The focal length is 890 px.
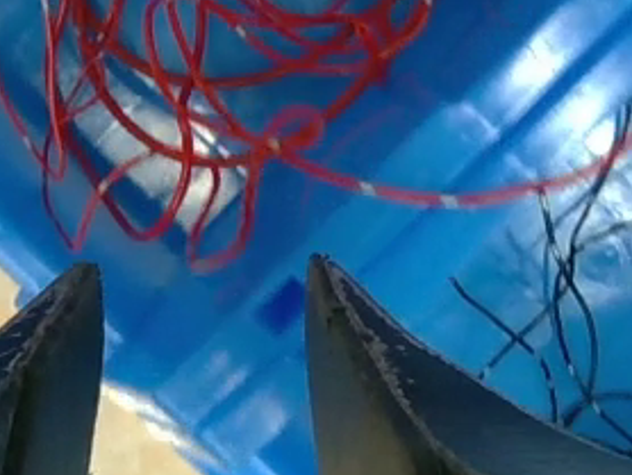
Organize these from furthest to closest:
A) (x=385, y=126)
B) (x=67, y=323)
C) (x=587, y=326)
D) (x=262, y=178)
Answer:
(x=587, y=326)
(x=262, y=178)
(x=385, y=126)
(x=67, y=323)

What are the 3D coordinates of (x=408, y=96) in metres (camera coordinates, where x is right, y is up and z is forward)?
(0.018, 0.029, 0.182)

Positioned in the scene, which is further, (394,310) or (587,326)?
(587,326)

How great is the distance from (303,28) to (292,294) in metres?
0.114

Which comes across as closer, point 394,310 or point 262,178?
point 394,310

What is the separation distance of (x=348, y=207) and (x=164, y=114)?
0.394 ft

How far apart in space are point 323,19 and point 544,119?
110 mm

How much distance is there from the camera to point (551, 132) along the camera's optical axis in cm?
15.4

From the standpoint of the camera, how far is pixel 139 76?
0.259 m

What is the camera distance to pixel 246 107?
0.261 metres

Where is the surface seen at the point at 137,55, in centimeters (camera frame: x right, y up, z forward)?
(-5.3, 5.4, 25.7)

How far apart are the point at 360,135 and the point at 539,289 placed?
0.365ft

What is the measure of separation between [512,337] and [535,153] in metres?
0.136

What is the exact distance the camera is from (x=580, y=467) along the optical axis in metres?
0.074

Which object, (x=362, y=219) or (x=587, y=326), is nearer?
(x=362, y=219)

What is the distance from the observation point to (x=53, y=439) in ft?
0.320

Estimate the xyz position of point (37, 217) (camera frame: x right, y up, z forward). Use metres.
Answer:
(-0.074, 0.005, 0.231)

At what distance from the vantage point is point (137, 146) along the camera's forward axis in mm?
265

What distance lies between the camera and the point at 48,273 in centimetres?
22.2

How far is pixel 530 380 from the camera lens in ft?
0.937

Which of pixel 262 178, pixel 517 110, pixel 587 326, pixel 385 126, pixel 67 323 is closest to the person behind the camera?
pixel 67 323

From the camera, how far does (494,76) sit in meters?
0.152
